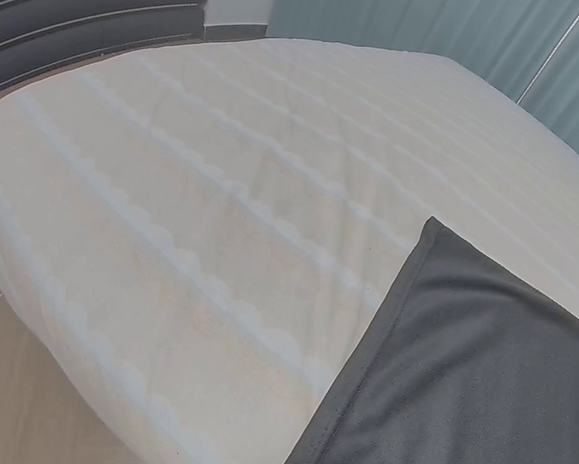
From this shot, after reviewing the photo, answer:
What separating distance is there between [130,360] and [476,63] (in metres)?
1.756

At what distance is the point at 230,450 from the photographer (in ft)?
0.486

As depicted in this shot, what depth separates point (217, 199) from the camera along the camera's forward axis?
273mm

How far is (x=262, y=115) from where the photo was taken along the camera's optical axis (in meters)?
0.389

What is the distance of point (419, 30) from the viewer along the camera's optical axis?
4.862 feet

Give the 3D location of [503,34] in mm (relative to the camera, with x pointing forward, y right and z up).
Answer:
(1208, 882, 987)

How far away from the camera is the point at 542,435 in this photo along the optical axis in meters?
0.155

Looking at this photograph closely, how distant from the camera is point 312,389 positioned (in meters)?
0.175

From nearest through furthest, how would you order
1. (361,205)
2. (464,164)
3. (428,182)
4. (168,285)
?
(168,285)
(361,205)
(428,182)
(464,164)

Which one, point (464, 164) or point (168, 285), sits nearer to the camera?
point (168, 285)

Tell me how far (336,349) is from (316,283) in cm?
5.3

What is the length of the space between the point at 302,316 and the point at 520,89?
1.640 meters

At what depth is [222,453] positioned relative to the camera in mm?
147

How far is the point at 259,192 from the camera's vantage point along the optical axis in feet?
0.945

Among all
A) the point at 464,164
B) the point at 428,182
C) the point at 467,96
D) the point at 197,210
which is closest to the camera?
the point at 197,210

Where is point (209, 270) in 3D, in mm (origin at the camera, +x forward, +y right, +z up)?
(224, -55, -24)

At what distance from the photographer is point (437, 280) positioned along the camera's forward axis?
24.5cm

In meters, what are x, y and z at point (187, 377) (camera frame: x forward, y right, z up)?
(0.173, -0.062, -0.078)

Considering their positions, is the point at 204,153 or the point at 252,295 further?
the point at 204,153

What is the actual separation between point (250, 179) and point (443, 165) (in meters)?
0.266

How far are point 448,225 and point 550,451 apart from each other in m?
0.241

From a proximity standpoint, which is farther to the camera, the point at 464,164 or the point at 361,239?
the point at 464,164

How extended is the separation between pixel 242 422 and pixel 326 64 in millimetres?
605
